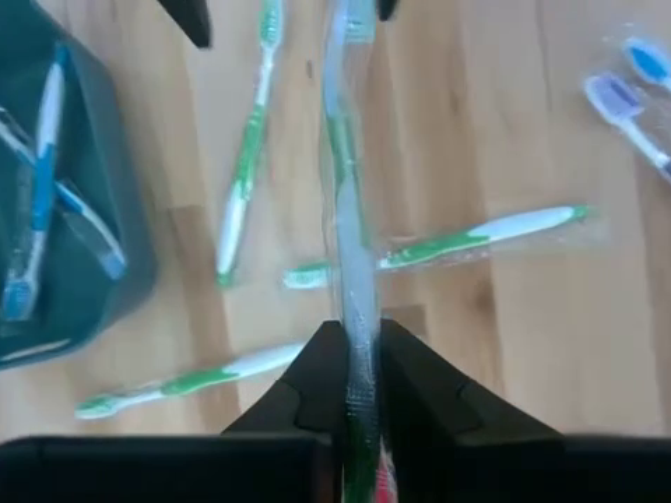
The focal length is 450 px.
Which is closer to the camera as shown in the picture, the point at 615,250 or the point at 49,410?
the point at 615,250

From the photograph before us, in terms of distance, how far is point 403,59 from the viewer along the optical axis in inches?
10.94

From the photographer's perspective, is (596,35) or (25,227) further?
(25,227)

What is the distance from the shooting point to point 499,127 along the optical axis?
0.274 m

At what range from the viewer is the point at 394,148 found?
28.2 centimetres

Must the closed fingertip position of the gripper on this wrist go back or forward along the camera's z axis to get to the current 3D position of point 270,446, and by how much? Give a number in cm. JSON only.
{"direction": "back", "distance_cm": 7.6}

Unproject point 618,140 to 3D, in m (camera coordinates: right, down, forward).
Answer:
(0.164, -0.064, 0.266)

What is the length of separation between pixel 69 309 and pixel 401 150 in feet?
0.827

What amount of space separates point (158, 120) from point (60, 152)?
6.9 cm

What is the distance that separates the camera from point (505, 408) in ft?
0.216

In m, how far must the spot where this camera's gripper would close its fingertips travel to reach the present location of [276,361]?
0.197

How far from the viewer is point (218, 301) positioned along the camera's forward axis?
303mm

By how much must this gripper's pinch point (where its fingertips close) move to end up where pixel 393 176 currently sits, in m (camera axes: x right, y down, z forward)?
(0.029, -0.067, 0.174)

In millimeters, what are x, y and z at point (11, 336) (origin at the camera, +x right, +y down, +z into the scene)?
(-215, 56, 292)

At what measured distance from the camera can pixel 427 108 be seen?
0.278m

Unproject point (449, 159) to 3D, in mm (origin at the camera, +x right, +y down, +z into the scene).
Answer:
(69, -56, 279)

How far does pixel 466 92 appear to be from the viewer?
0.901 feet

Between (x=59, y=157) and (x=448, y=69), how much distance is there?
0.257 meters

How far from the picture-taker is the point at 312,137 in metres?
0.288

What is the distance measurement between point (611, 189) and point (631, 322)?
80 millimetres

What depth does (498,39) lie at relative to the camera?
27.0cm

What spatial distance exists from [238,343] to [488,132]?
0.684ft

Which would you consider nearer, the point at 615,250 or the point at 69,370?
the point at 615,250

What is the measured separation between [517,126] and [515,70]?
3.3 cm

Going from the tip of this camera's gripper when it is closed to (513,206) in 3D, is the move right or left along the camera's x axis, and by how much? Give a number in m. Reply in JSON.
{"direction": "right", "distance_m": 0.100}
